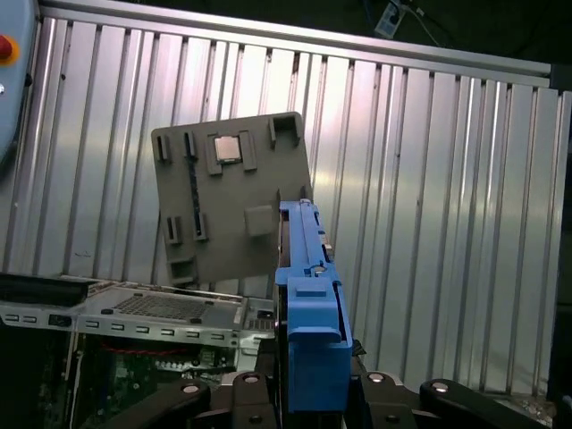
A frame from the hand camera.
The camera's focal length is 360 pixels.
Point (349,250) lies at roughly 50.3cm from the camera.
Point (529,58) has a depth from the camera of 143.5cm.
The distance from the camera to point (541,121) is 52.8cm.
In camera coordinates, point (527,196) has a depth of 52.4cm.
